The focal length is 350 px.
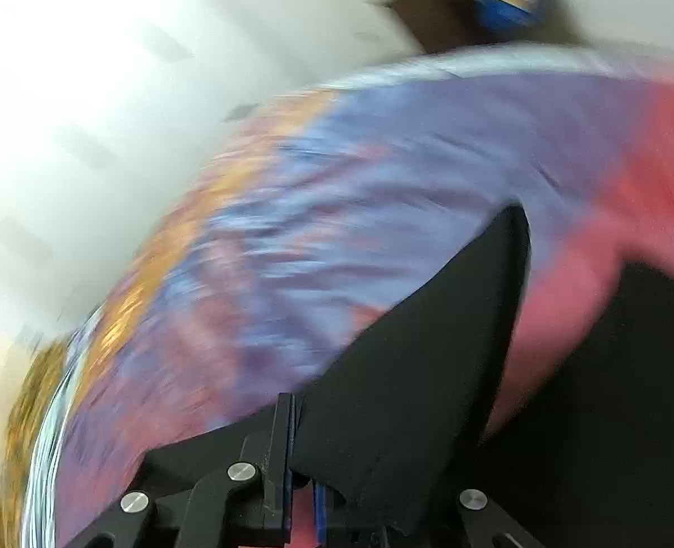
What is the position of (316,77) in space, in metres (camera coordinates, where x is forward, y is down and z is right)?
(2.429, -1.575, -0.120)

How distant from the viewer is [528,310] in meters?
0.180

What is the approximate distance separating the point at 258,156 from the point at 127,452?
2.335 ft

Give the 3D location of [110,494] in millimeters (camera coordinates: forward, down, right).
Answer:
(367, 338, -349)

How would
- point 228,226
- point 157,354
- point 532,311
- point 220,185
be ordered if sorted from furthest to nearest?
1. point 220,185
2. point 228,226
3. point 157,354
4. point 532,311

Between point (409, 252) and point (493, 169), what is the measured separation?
10.6 cm

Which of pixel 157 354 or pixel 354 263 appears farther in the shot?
pixel 157 354

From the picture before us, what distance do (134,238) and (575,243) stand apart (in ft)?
7.743

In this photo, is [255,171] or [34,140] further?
[34,140]

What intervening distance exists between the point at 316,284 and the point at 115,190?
2105 mm

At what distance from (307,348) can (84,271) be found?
2340 mm

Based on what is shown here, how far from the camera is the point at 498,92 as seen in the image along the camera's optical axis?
0.319 meters

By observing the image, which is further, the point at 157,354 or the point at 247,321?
the point at 157,354

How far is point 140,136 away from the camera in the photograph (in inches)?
69.81

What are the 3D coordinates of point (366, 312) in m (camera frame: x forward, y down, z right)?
(0.270, 0.030, 0.024)

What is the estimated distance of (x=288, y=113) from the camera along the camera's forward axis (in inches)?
36.50

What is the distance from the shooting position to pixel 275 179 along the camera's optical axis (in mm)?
602

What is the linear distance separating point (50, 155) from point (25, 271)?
0.843 m

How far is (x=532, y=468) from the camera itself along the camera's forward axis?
12.8cm

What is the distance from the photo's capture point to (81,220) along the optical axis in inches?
70.23

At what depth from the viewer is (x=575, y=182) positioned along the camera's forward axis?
0.659 ft

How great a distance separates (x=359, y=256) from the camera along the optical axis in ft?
1.032

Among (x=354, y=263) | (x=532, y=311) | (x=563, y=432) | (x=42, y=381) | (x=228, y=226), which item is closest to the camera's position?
(x=563, y=432)
